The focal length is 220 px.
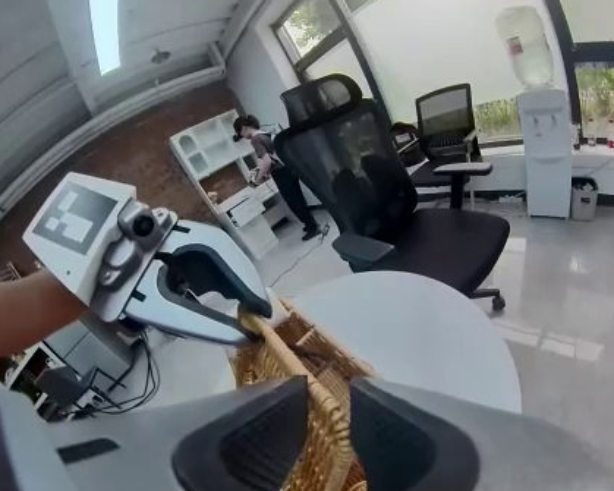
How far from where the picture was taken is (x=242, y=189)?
331.9 centimetres

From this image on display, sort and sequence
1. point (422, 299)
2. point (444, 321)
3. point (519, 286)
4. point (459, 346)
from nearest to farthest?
1. point (459, 346)
2. point (444, 321)
3. point (422, 299)
4. point (519, 286)

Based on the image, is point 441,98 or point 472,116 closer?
point 472,116

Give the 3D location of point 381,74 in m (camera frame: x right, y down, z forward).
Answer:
(0.713, -1.766, 1.898)

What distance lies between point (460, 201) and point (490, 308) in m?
0.57

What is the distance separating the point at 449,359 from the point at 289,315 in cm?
23.6

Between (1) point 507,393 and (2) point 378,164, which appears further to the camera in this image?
(2) point 378,164

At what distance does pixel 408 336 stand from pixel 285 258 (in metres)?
2.27

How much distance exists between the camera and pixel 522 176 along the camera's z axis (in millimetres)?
1226

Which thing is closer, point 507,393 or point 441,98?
point 507,393

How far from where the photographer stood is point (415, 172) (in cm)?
162.7

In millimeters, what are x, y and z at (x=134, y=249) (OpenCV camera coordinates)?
(-132, 1, 148)

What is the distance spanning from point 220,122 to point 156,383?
10.706 feet

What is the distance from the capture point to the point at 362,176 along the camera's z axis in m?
0.90

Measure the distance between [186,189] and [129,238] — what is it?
3.29 meters

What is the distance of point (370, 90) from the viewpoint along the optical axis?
6.893ft

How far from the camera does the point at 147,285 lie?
0.15m

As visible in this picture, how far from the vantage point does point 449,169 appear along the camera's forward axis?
77.4 cm

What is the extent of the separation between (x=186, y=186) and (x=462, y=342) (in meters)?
3.44

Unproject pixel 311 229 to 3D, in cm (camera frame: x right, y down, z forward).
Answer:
(5.3, -20.2, 273.9)

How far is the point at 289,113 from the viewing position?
789mm

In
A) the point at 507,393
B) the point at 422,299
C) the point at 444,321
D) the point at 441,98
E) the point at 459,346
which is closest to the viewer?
the point at 507,393

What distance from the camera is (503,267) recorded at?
100.5 cm
